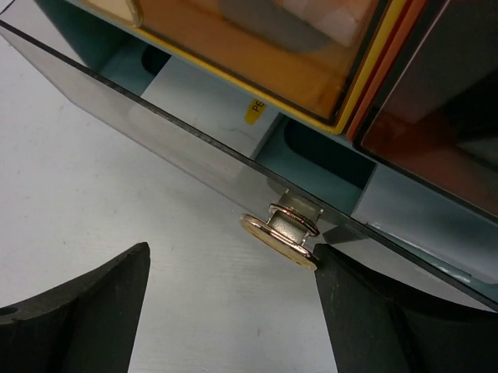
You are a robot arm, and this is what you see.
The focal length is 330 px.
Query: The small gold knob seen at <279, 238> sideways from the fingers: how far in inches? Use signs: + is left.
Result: -0.8
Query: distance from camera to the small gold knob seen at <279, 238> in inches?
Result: 5.4
